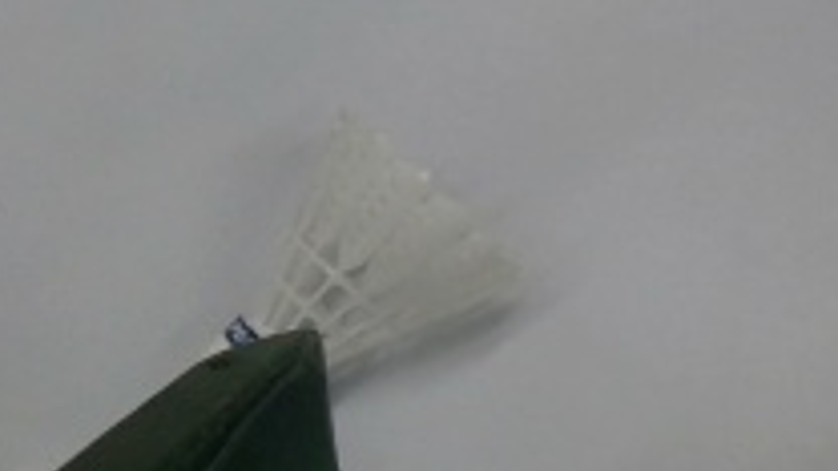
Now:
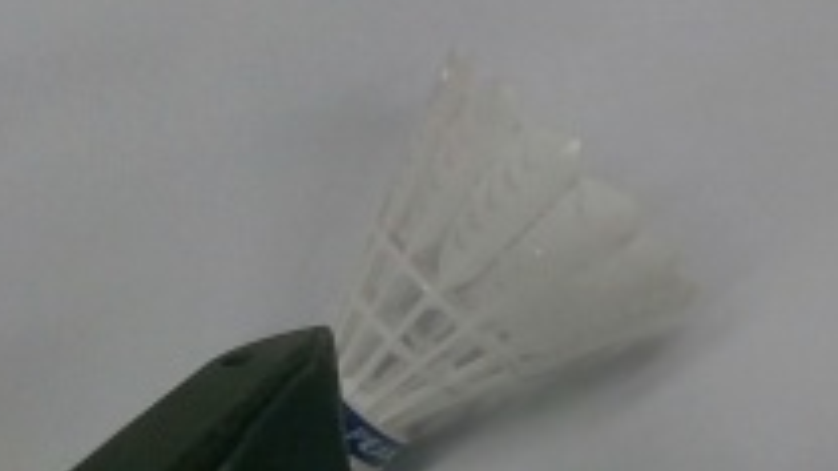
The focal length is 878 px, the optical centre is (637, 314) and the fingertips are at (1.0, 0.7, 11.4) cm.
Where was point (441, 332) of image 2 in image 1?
[341, 302]
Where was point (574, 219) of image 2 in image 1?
[428, 222]
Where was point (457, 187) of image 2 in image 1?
[348, 203]
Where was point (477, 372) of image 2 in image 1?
[368, 330]
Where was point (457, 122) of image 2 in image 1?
[347, 160]
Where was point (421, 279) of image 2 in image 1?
[326, 266]
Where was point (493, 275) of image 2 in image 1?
[375, 262]
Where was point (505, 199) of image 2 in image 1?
[381, 210]
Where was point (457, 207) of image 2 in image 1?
[349, 216]
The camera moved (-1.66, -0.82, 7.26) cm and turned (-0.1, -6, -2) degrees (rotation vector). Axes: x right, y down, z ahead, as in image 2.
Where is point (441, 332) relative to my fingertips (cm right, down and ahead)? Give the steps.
In image 1: (341, 302)
Lens distortion: small
Without the rotation = (341, 302) rotated by (0.1, 6, 2) degrees = (441, 292)
Shift in y = 292 - 332 = -40 px
Pixels from centre = 292 - 314 = -22 px
Depth = (focal length * move down - pixels from centre * move ahead) / shift = (878 * (-0.82) - (-22) * 7.26) / (-40) = (-719.96 - (-159.72)) / (-40) = -560.24 / (-40) = 14.0 cm
Right of the camera = (x - centre x) * depth / focal length = (441 - 637) * 14.0 / 878 = -3.1 cm
Down from the camera = (y - centre y) * depth / focal length = (332 - 314) * 14.0 / 878 = 0.3 cm
From the fingertips = (right, down, depth) - fingertips = (-3.1, 0.3, 14.0) - (1.0, 0.7, 11.4) = (-4.1, -0.4, 2.6) cm
Between the fingers? no
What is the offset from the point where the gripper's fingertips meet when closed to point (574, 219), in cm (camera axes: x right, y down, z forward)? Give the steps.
In image 1: (428, 222)
Lens distortion: small
Without the rotation = (428, 222) rotated by (0.1, 6, 2) degrees = (526, 217)
Shift in x = 526 - 574 = -48 px
Pixels from centre = 526 - 637 = -111 px
Depth = (focal length * move right - pixels from centre * move ahead) / shift = (878 * (-1.66) - (-111) * 7.26) / (-48) = (-1457.48 - (-805.86)) / (-48) = -651.62 / (-48) = 13.6 cm
Right of the camera = (x - centre x) * depth / focal length = (574 - 637) * 13.6 / 878 = -1.0 cm
Down from the camera = (y - centre y) * depth / focal length = (219 - 314) * 13.6 / 878 = -1.5 cm
From the fingertips = (right, down, depth) - fingertips = (-1.0, -1.5, 13.6) - (1.0, 0.7, 11.4) = (-2.0, -2.2, 2.2) cm
Between the fingers? no
